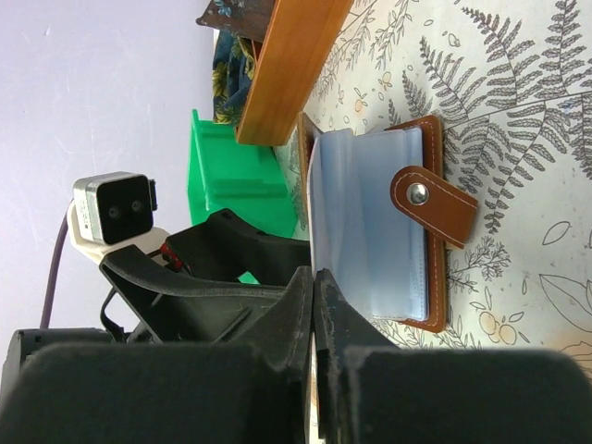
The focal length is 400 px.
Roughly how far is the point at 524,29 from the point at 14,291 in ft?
2.81

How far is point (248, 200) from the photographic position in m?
0.35

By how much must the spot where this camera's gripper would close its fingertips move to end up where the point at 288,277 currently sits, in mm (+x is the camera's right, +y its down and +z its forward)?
(-12, 18, 127)

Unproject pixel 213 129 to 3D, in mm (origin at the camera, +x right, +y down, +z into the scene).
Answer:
(-83, -93, 412)

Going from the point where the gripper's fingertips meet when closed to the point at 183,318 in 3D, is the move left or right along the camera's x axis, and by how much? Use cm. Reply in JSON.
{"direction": "left", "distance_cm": 6.9}

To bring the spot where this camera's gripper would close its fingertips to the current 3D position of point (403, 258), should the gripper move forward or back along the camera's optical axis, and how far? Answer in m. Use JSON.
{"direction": "forward", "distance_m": 0.035}

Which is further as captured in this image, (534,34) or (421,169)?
(421,169)

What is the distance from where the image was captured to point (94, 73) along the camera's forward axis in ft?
2.38

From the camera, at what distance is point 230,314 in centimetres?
20.9

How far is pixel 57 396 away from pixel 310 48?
29.5 centimetres

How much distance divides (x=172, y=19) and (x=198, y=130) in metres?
0.47

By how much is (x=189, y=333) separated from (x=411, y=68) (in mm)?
187

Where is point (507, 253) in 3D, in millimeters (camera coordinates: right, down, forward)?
(84, 13, 154)

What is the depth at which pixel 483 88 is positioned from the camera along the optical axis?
16.4cm

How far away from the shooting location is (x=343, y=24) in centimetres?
27.6

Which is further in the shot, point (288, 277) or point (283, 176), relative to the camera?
point (283, 176)

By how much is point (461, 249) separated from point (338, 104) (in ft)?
0.52

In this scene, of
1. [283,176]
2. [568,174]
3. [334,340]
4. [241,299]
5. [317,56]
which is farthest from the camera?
[283,176]

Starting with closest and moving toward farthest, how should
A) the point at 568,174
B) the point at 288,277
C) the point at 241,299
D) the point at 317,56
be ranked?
the point at 568,174 < the point at 241,299 < the point at 288,277 < the point at 317,56

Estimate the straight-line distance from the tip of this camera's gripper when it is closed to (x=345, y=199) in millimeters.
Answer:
42

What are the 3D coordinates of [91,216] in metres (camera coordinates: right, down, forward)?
(-0.129, -0.003, 0.259)

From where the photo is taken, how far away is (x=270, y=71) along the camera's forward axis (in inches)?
11.97

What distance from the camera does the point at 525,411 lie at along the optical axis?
0.03m

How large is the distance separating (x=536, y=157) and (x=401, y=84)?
0.10 m

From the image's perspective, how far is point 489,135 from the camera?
0.16 meters

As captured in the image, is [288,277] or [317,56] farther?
[317,56]

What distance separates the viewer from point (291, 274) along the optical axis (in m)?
0.27
